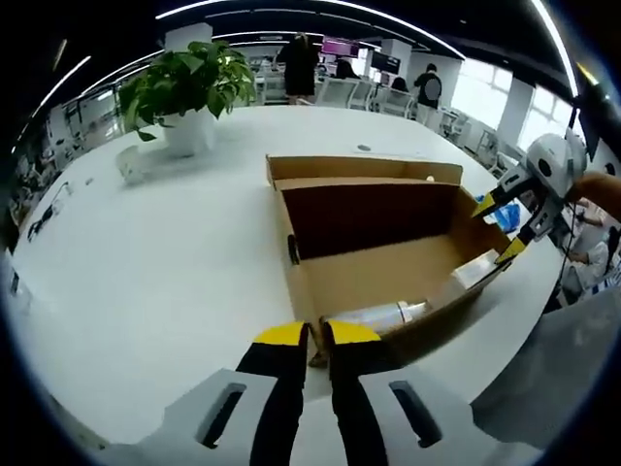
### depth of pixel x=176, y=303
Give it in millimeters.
Roughly 184 millimeters from the viewpoint.

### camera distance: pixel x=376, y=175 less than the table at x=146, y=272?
No

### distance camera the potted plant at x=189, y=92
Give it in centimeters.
29.1 centimeters or so.

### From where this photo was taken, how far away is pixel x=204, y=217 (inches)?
That's 11.2 inches.

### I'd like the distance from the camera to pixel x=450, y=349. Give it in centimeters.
17.6 centimeters from the camera.

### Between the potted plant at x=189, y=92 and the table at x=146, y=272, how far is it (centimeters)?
I get 35.6 centimeters.

